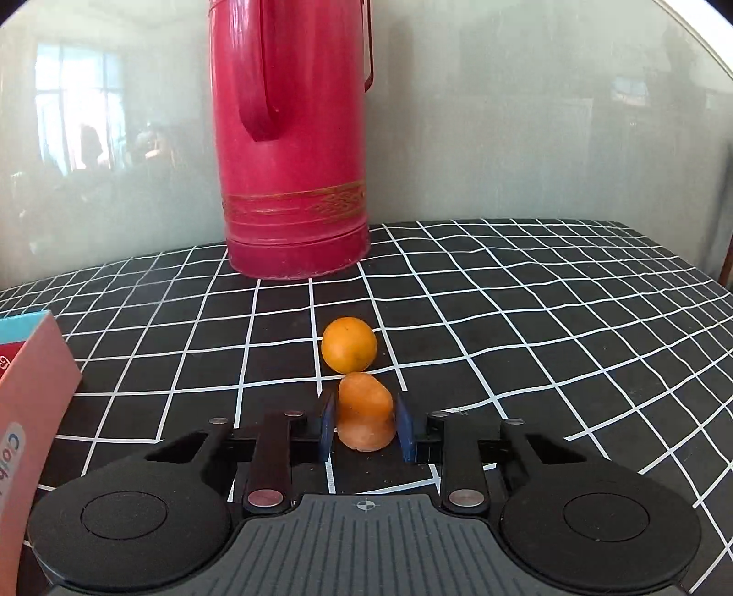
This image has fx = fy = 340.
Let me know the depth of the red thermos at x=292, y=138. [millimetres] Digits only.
232
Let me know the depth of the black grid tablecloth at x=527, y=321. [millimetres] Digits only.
235
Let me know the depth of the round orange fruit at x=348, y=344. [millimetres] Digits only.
180
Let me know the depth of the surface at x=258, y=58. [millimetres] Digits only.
169
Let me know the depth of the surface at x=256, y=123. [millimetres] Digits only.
206
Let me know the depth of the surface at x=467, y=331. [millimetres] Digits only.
226
